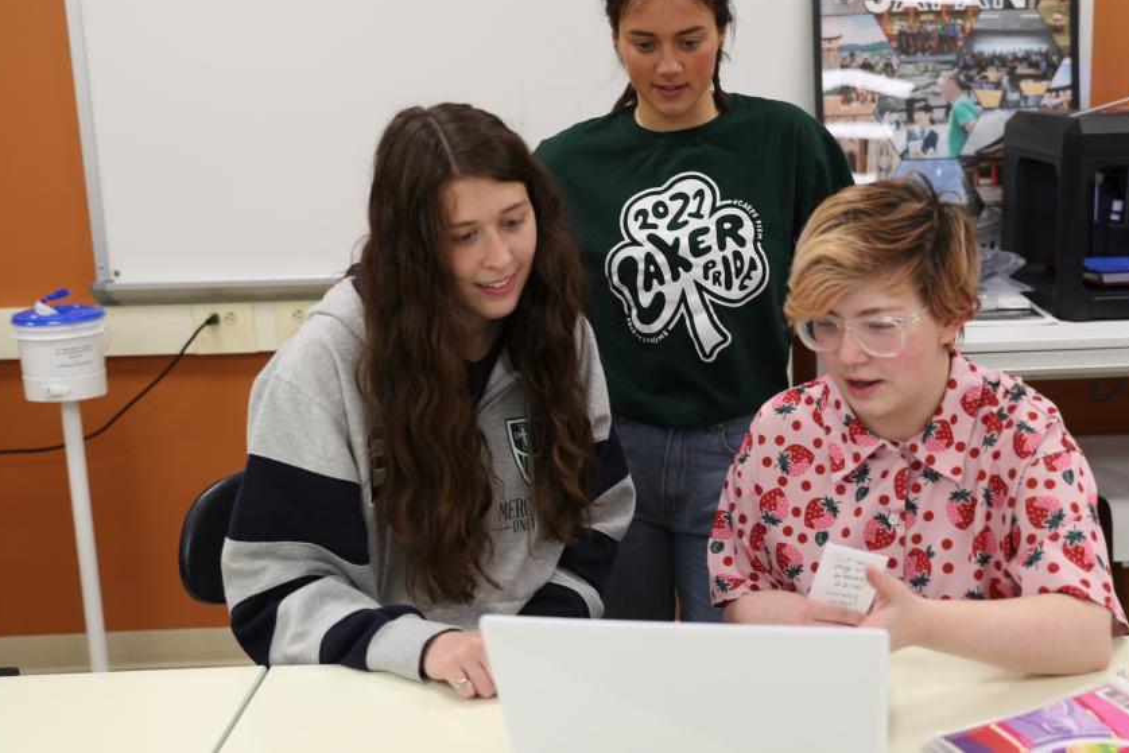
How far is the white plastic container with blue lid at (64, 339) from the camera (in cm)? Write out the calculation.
Opposite edges: (59, 289), (58, 403)
Actual span ≈ 22.6 cm
Span in pixels = √((59 - 58)² + (403 - 289)²) = 114 px
Focal length ≈ 1160 px
Depth = focal length · actual span / span in pixels = 1160 · 22.6 / 114 = 230.0 cm
